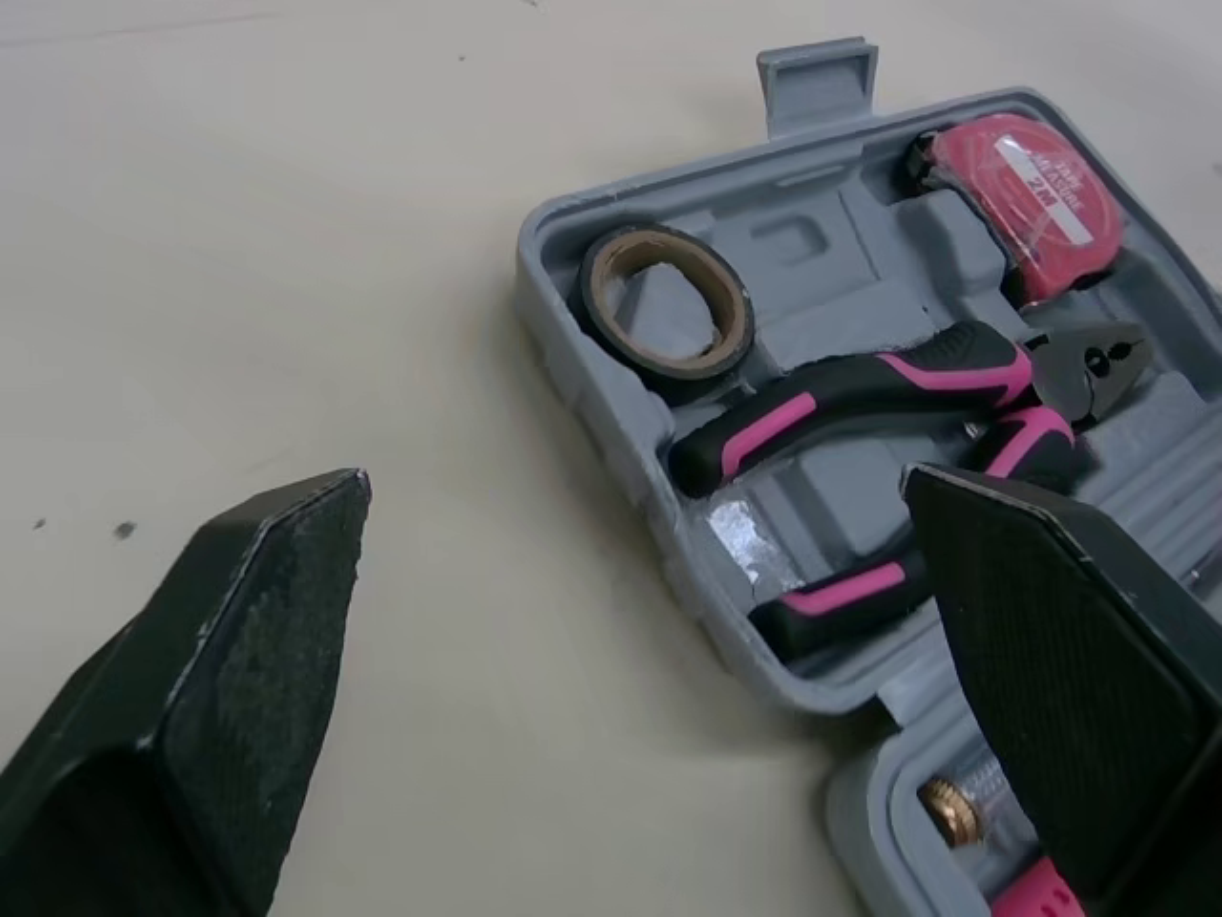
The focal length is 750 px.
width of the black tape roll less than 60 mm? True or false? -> True.
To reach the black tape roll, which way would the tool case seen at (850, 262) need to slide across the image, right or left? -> Left.
